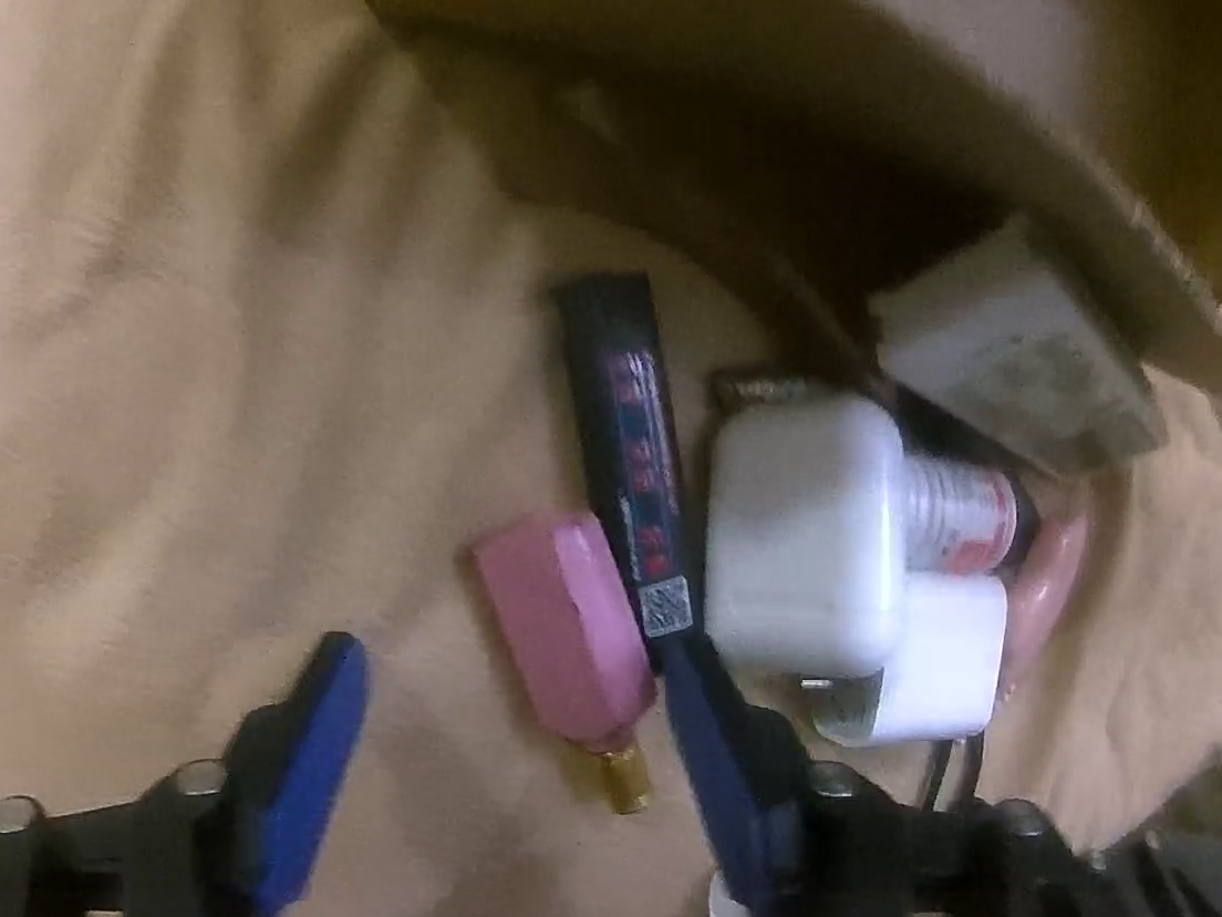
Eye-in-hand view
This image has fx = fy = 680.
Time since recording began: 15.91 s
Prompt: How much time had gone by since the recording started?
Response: 15.91 s had gone by since the recording began.

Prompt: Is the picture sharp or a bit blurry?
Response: It is rather blurry, with soft edges and smeared detail.

Prompt: I'd like to know the width of the object seen at [565, 629].
Response: 0.7 in, roughly.

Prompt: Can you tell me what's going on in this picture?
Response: A gripper with two blue-padded fingers is reaching toward a cluster of small items, including a pink object, a dark narrow box and some white objects, lying on tan fabric.

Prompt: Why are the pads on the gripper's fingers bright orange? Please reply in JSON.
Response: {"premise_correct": false, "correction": "The pads on the gripper's fingers are blue, not orange."}

